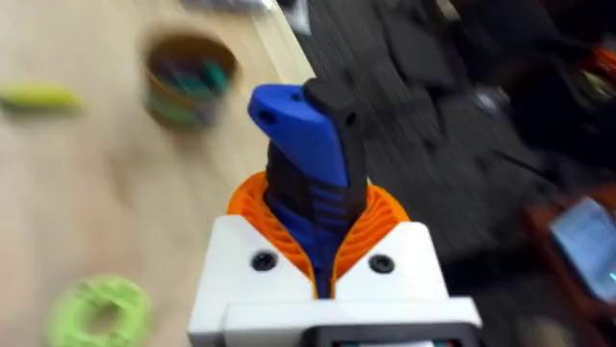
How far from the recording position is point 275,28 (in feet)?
2.52

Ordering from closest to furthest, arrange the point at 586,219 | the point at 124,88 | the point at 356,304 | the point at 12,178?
the point at 356,304 → the point at 12,178 → the point at 124,88 → the point at 586,219

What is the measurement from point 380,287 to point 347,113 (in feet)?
0.23

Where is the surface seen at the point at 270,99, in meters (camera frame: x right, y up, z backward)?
(-0.017, 0.029, -0.148)

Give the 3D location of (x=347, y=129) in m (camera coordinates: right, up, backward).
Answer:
(0.015, 0.017, -0.152)

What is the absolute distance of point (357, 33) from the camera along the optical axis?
2.48m

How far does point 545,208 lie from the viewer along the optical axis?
3.411ft

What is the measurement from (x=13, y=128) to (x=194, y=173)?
0.23 metres

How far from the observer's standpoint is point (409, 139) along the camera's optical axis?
213.3 centimetres

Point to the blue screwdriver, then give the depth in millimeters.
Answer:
(299, 125), 145 millimeters

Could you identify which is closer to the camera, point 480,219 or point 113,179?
point 113,179

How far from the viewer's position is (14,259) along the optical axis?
381 mm

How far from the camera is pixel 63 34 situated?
0.55 m

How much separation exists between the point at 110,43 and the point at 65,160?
228 millimetres

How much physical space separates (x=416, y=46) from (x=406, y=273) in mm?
1921

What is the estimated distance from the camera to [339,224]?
16.8cm

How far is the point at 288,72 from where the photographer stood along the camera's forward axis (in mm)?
709

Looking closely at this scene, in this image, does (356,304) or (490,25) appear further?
(490,25)
